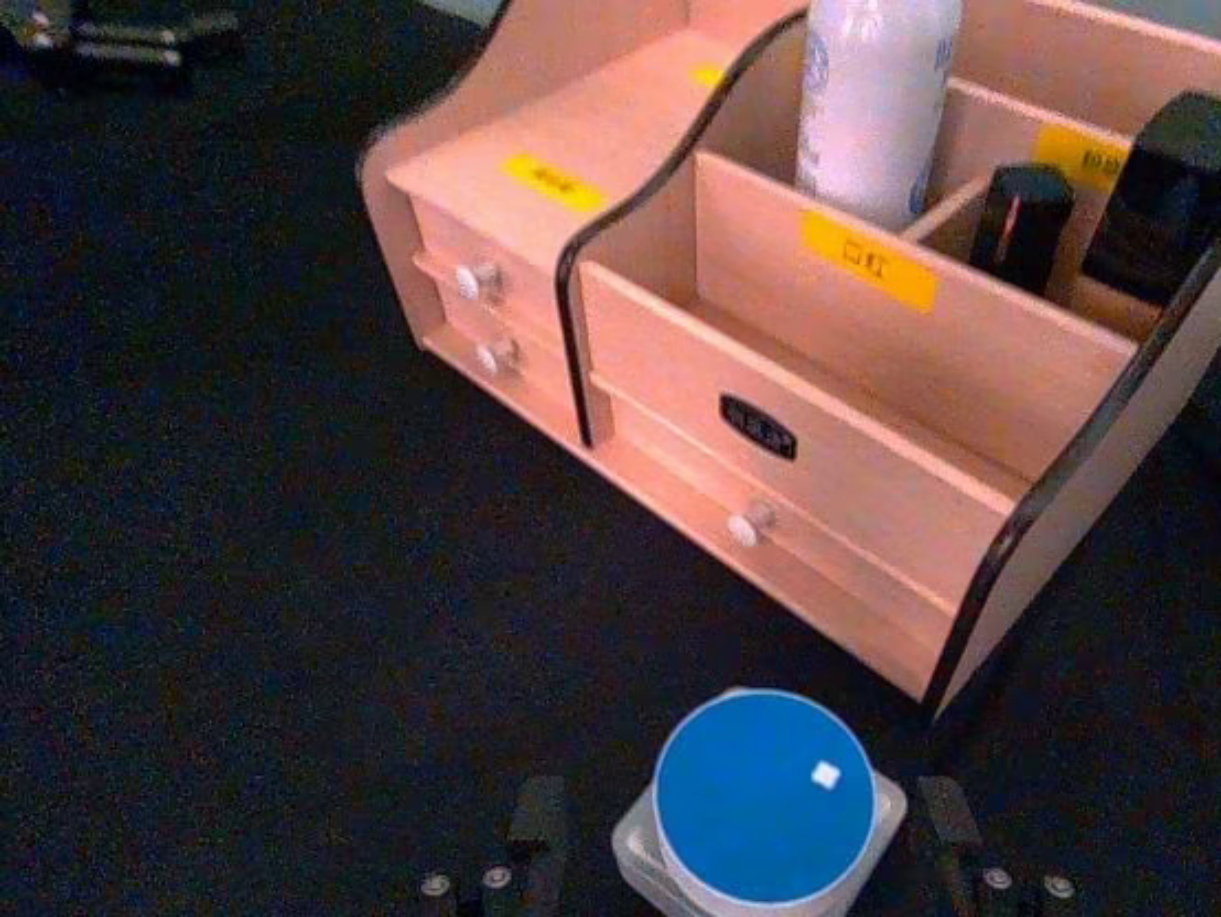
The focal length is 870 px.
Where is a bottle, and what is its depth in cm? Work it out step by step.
Location: (878, 56)
Opposite edges: (803, 103), (939, 117)
Span in the image = √((939 − 803)² + (117 − 103)²) = 137 px
True span ≈ 4.2 cm
Depth = focal length × true span / span in the image = 870 × 4.2 / 137 = 26.7 cm
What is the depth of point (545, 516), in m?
0.332
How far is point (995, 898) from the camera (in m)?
0.134
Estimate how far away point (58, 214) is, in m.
0.472
